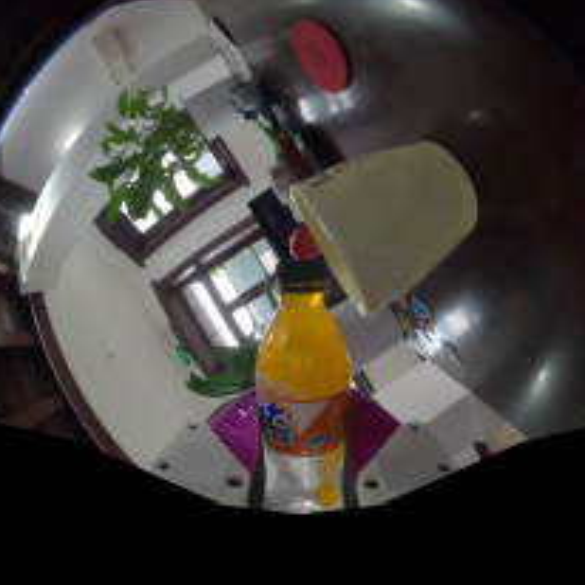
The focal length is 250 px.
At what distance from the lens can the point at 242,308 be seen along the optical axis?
4197 mm

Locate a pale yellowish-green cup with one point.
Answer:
[381,217]

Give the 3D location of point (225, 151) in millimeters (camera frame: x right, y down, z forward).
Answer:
(-1070, -2195, 3345)

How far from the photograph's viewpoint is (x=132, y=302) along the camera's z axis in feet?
11.12

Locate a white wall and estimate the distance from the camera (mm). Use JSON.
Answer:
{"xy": [103, 327], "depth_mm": 2463}

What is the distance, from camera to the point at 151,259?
11.913ft

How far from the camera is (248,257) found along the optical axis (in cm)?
410.4

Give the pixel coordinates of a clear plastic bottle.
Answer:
(302,398)

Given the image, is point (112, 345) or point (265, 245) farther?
point (265, 245)

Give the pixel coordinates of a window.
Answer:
(220, 279)

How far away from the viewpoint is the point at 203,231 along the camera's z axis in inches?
141.50

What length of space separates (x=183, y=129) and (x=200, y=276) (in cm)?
375.2

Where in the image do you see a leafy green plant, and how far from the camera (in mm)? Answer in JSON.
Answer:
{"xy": [146, 154], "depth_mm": 568}

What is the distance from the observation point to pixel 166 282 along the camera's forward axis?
3677mm

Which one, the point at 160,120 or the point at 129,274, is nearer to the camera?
the point at 160,120

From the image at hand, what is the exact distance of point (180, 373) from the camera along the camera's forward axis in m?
3.67

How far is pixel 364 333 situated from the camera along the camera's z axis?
56.2 cm

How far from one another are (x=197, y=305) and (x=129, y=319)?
1.32 meters

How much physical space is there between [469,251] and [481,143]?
101 millimetres

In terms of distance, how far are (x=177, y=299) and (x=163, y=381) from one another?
1.50 meters

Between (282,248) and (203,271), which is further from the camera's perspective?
(203,271)

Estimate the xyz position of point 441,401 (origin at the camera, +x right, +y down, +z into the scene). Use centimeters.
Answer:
(73.1, 54.8, 97.6)
